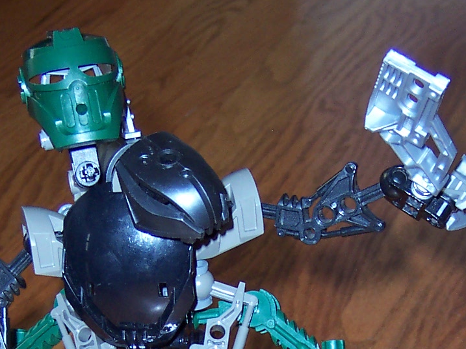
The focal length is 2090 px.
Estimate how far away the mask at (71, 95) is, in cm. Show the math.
Endpoints: (71, 28), (71, 149)
Real span ≈ 3.5 cm
Span in the image = 149 − 28 = 121 px
Depth = focal length × real span ÷ span in the image = 2090 × 3.5 ÷ 121 = 60.5 cm
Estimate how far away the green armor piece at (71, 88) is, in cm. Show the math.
Endpoints: (70, 28), (70, 149)
Real span ≈ 3.5 cm
Span in the image = 149 − 28 = 121 px
Depth = focal length × real span ÷ span in the image = 2090 × 3.5 ÷ 121 = 60.5 cm
